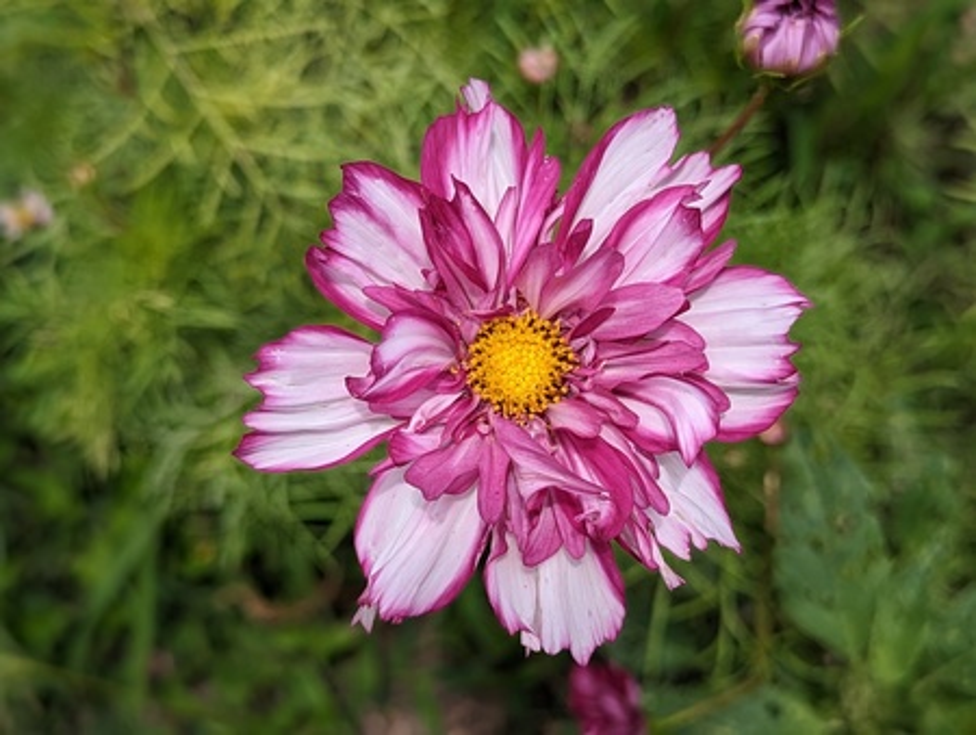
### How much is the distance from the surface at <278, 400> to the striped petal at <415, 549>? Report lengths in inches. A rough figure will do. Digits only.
1

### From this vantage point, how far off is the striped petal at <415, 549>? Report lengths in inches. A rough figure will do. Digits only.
8

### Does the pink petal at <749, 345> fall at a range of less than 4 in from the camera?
No.

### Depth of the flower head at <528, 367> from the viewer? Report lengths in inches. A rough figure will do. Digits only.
8

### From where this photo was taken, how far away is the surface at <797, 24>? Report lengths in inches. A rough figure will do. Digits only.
8

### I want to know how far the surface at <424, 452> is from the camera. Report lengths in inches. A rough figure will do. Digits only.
8

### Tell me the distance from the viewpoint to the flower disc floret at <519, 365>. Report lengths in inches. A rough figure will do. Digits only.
8

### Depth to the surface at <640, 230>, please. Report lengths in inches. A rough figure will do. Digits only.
8

